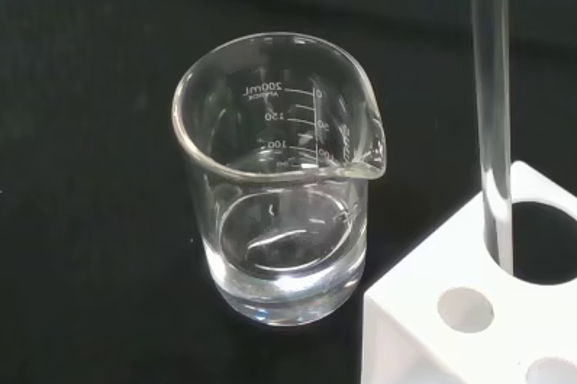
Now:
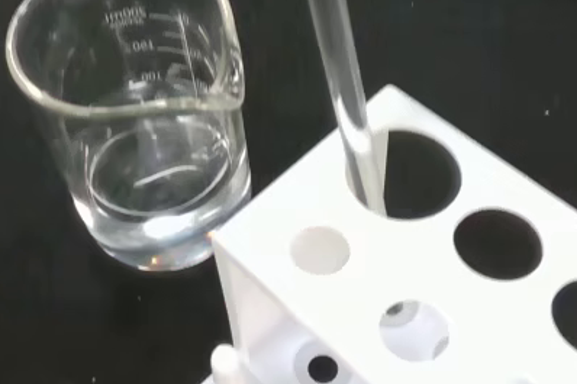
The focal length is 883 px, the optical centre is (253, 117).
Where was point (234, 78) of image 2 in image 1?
[376, 150]
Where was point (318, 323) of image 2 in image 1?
[469, 377]
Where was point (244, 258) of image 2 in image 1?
[397, 314]
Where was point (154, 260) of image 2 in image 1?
[279, 314]
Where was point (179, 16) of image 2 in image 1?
[312, 91]
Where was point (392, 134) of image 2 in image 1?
[518, 204]
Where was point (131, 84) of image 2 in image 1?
[262, 149]
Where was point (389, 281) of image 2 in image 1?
[531, 340]
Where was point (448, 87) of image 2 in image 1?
[546, 161]
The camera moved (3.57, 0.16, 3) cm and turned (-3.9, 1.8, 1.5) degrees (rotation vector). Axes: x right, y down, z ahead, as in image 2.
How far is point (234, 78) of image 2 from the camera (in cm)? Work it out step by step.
In image 1: (376, 150)
Lens distortion: small
Without the rotation = (376, 150) rotated by (3.9, -1.8, -1.5) degrees = (348, 87)
Shift in x = 348 - 234 = 114 px
Pixels from centre = 348 - 253 = 95 px
Depth = (focal length * move right - pixels from centre * move ahead) / shift = (883 * 3.57 - 95 * 3) / 114 = (3152.31 - 285) / 114 = 2867.31 / 114 = 25.2 cm
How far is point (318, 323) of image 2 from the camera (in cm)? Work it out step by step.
In image 1: (469, 377)
Lens distortion: small
Without the rotation = (469, 377) rotated by (3.9, -1.8, -1.5) degrees = (442, 306)
Shift in x = 442 - 318 = 124 px
Pixels from centre = 442 - 253 = 189 px
Depth = (focal length * move right - pixels from centre * move ahead) / shift = (883 * 3.57 - 189 * 3) / 124 = (3152.31 - 567) / 124 = 2585.31 / 124 = 20.8 cm
